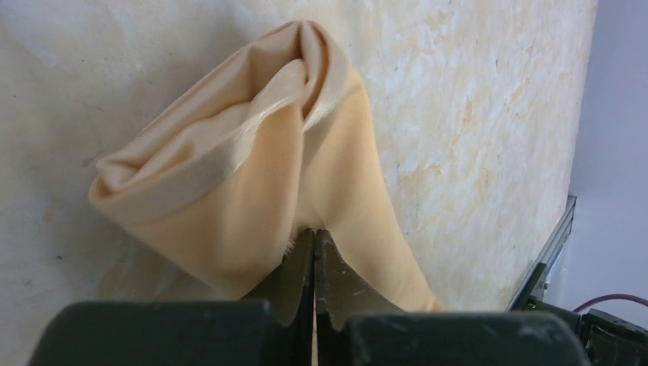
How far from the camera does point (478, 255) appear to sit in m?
0.339

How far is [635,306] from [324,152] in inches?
33.10

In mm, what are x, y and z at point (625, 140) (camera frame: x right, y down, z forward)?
(492, -69, 610)

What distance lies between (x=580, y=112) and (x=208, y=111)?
64.5cm

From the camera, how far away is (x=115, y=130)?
9.5 centimetres

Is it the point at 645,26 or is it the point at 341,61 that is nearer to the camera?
the point at 341,61

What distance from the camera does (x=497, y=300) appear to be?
422mm

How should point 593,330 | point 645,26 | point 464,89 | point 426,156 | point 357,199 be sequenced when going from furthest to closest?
point 645,26 → point 593,330 → point 464,89 → point 426,156 → point 357,199

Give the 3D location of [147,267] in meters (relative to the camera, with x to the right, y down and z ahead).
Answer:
(-0.053, 0.025, 0.108)

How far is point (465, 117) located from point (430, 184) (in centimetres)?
6.0

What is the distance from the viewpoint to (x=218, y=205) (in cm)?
10.1

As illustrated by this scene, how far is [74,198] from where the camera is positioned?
9.1cm

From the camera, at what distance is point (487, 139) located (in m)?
0.301

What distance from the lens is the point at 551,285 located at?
0.668m

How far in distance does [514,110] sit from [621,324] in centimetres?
28.9

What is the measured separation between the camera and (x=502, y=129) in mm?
323

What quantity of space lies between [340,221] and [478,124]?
182 millimetres

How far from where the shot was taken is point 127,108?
0.318 feet

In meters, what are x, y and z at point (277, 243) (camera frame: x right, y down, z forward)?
(-0.014, 0.018, 0.112)

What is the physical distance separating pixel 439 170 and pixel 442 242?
0.191 ft

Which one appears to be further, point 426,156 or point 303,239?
point 426,156

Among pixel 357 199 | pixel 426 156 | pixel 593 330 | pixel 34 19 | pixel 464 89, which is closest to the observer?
pixel 34 19
